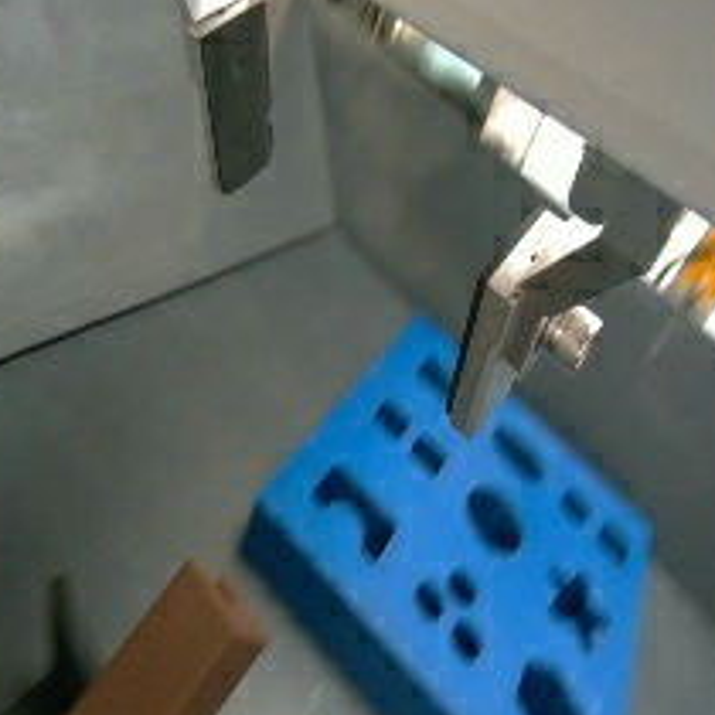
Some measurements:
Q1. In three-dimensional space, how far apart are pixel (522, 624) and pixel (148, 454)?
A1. about 25.8 cm

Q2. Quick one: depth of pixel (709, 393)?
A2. about 46.0 cm

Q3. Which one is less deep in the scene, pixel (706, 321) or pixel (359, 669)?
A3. pixel (359, 669)

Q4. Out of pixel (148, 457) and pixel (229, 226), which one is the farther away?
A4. pixel (229, 226)

